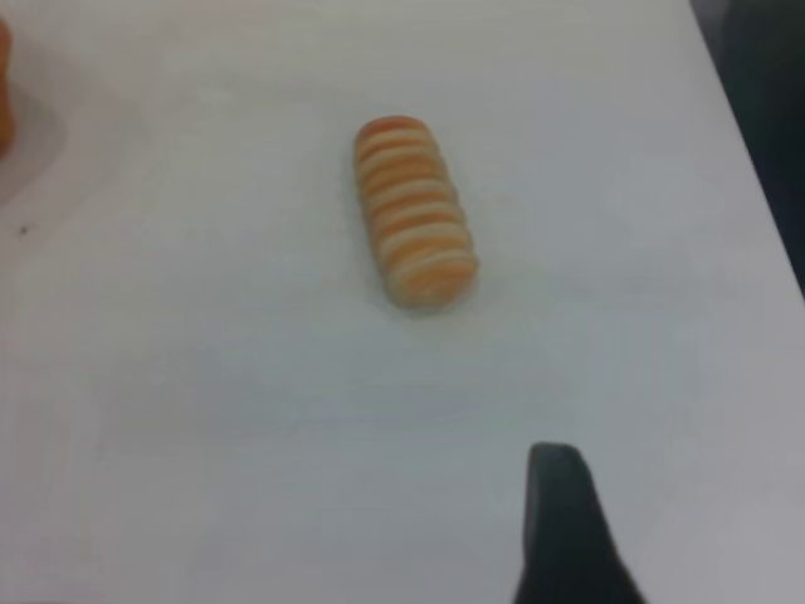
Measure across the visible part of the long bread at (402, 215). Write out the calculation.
True size ≈ 6.1 cm
Endpoints: (367, 227), (456, 197)
Apparent size = √((456 - 367)² + (227 - 197)²) = 94 px
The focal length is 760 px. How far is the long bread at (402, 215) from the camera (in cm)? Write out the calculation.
Depth = focal length × true size / apparent size = 760 × 6.1 / 94 = 49.3 cm
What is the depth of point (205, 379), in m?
0.458
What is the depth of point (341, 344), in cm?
47.3
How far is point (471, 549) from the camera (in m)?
0.411
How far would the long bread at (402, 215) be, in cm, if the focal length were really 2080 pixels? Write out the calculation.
Depth = focal length × true size / apparent size = 2080 × 6.1 / 94 = 135.0 cm
